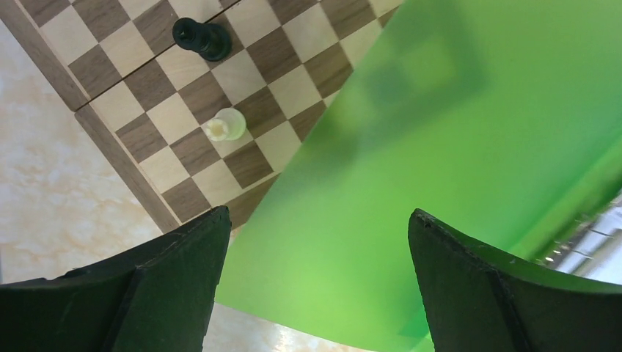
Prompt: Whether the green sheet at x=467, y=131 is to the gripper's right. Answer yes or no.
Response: Yes

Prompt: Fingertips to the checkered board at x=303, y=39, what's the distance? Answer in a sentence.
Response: Measured from the fingertips, the checkered board at x=303, y=39 is 0.144 metres away.

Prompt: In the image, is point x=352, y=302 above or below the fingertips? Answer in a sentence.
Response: In the image, point x=352, y=302 is below the fingertips.

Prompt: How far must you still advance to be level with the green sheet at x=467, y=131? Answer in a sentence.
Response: The fingertips would draw even with the green sheet at x=467, y=131 after a forward move of 0.111 metres.

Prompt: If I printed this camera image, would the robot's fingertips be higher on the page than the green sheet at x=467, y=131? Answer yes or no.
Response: No.

